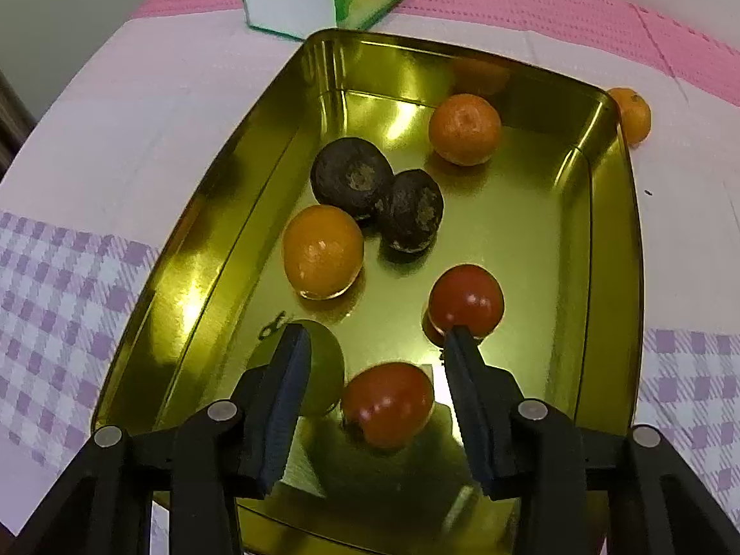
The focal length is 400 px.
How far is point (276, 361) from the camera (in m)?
0.093
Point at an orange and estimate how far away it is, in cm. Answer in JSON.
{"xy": [636, 116], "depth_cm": 20.6}
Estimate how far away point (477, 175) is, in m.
0.211
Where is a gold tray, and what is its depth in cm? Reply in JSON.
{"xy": [546, 215], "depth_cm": 19.9}
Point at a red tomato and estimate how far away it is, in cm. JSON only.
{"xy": [468, 294], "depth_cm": 15.0}
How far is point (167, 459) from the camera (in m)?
0.063
